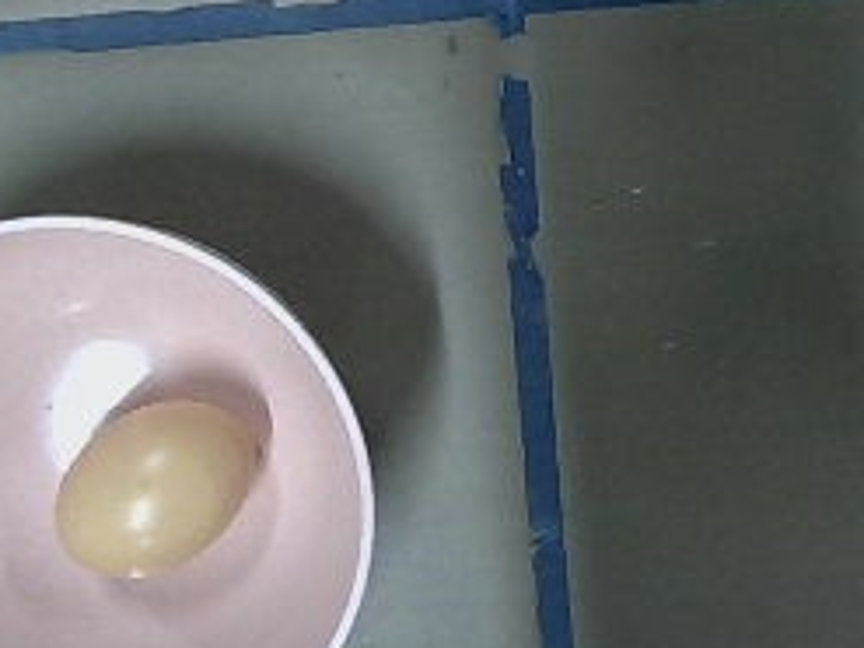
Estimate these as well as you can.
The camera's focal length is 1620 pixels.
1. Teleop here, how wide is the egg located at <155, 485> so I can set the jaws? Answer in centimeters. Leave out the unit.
4.5
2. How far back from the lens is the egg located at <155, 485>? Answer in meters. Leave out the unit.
0.434
